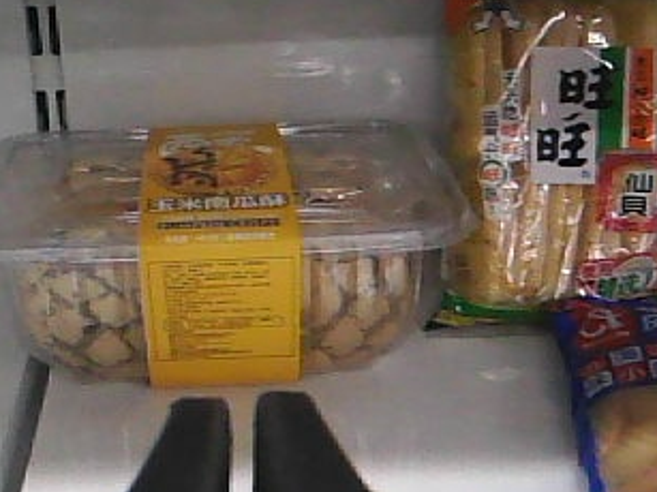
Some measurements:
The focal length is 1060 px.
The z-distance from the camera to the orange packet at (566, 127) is 55.6 cm.
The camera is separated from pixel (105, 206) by 49.7 cm.
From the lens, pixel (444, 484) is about 45.7 cm away.
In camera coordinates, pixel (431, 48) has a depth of 59.9 cm.
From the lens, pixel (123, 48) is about 58.4 cm away.
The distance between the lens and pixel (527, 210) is 56.2 cm.
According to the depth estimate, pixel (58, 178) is 52.9 cm from the camera.
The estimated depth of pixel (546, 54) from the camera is 55.1 cm.
